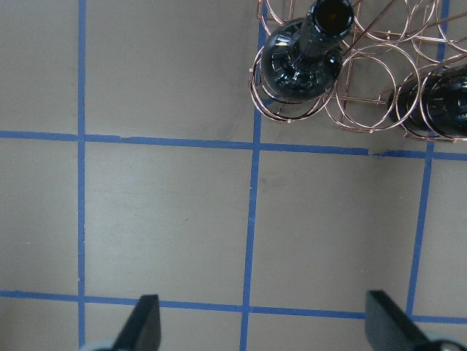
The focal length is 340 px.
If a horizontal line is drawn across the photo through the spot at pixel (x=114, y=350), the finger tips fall above it.
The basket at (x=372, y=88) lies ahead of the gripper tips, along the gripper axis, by 12.3 in.
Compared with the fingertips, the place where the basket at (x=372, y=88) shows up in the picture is higher.
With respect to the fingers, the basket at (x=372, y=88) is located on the right.
